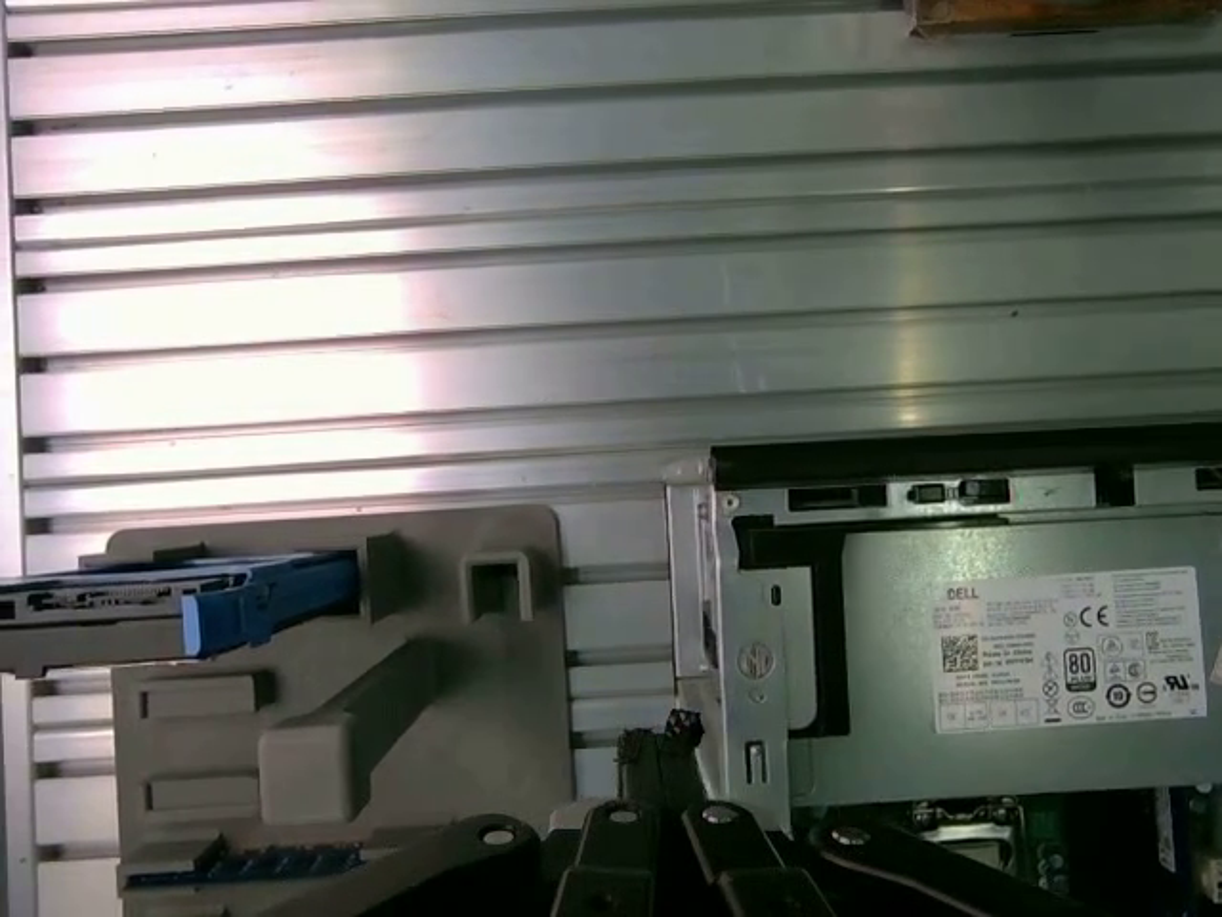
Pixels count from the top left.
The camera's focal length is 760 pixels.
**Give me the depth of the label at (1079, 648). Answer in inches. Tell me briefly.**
Maybe 8.3 inches.

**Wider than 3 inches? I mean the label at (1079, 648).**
no

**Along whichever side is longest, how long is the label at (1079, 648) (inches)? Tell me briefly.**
around 3.0 inches

